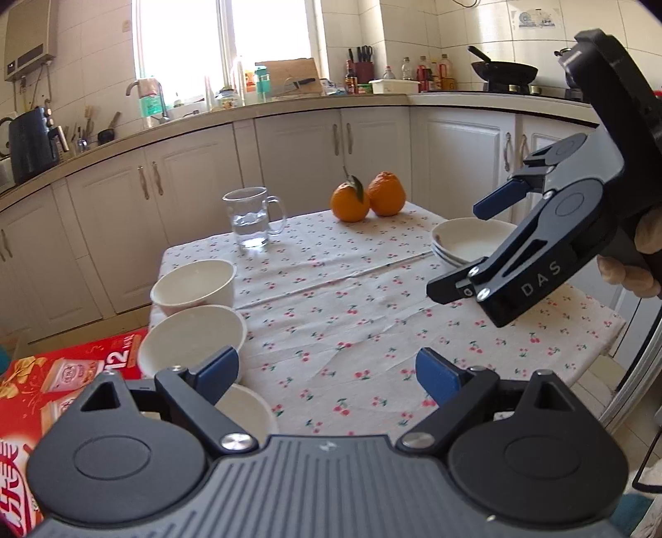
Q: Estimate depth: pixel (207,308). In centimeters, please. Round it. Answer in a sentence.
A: In camera coordinates, pixel (207,308) has a depth of 30 centimeters.
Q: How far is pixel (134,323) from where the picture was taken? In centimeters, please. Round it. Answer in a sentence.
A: The distance from the camera to pixel (134,323) is 125 centimeters.
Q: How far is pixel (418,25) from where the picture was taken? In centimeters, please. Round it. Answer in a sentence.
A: Pixel (418,25) lies at roughly 132 centimeters from the camera.
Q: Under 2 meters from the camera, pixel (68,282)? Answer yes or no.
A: yes
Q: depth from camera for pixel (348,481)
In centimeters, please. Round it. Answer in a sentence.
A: In camera coordinates, pixel (348,481) has a depth of 5 centimeters.
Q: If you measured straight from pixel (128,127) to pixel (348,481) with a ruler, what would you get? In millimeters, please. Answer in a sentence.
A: The direct distance between pixel (128,127) and pixel (348,481) works out to 1791 millimeters.
